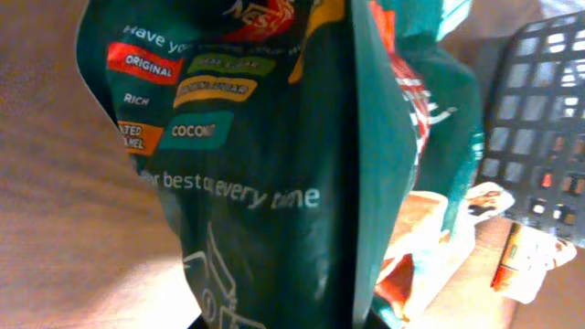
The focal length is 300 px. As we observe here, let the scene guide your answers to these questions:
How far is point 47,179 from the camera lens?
4.66 inches

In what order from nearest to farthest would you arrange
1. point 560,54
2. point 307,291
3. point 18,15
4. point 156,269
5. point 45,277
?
point 307,291 < point 18,15 < point 45,277 < point 156,269 < point 560,54

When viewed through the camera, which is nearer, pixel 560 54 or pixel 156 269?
pixel 156 269

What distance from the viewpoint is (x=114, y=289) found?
143 mm

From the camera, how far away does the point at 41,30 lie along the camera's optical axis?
0.354 feet

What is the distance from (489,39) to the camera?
33.0 cm

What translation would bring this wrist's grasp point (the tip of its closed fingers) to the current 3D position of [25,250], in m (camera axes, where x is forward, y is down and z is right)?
(0.024, 0.001, -0.108)

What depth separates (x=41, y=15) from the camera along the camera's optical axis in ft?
0.352

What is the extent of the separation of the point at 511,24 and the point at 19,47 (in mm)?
453

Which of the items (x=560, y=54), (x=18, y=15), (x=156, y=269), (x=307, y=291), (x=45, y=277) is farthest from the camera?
(x=560, y=54)

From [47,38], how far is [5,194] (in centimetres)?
6.1

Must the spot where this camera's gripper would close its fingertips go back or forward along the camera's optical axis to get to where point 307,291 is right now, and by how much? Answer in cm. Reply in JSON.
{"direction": "back", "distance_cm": 3.4}

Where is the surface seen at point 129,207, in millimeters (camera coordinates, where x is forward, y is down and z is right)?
(139, 20, -78)

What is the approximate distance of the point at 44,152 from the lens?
116mm

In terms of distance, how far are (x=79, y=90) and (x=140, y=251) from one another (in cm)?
7.9

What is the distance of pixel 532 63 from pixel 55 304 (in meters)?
0.432

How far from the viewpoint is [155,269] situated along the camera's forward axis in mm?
154

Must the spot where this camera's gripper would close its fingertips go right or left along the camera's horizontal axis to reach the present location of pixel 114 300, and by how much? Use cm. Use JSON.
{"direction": "left", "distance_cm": 8.7}

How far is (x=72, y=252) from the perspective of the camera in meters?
0.129

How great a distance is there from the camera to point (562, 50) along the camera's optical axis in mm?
291

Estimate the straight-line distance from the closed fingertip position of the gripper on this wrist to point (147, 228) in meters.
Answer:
0.088

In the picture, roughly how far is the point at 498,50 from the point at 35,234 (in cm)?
44.1

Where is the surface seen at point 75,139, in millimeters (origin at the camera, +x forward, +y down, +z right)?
(121, -11, -90)

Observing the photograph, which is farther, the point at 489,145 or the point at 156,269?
the point at 489,145

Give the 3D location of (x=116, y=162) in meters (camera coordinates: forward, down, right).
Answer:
(0.132, -0.001, -0.080)

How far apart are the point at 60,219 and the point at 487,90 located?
39.9 centimetres

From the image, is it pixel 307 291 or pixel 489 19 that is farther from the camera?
pixel 489 19
